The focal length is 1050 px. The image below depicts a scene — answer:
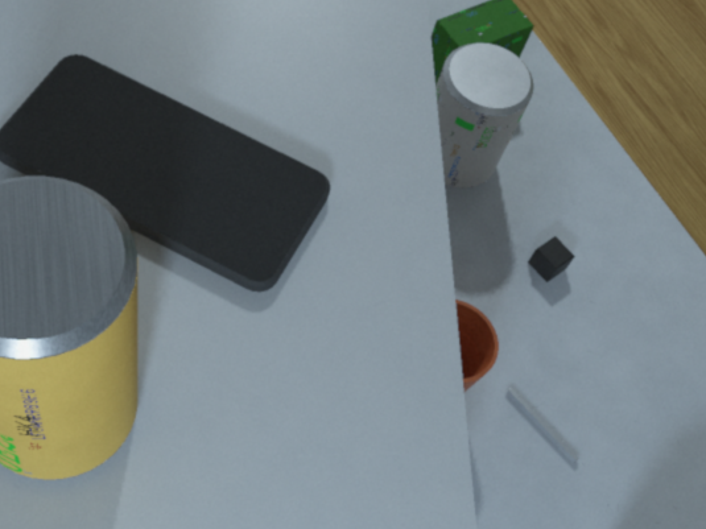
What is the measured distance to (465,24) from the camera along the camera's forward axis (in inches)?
35.93

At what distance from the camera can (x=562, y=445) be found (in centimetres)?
80.5

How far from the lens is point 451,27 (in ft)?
2.980

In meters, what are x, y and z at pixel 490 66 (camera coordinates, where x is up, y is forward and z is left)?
(0.158, 0.844, -0.109)

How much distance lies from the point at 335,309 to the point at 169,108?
128 millimetres

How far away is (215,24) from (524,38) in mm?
458

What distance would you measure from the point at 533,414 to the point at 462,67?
0.909 feet

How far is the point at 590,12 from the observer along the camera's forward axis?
2.182 m

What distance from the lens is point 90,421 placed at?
37.0 cm

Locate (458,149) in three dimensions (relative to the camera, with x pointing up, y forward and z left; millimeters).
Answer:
(94, 867, -86)

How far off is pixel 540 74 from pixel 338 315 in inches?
23.41

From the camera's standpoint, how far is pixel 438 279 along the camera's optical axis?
489mm

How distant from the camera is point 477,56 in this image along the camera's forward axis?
0.847 metres

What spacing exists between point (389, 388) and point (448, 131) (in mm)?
436

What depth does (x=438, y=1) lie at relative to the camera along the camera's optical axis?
102.4 cm

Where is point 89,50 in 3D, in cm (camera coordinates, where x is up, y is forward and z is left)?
(10.7, 52.1, 13.2)

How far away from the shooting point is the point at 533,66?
3.290ft
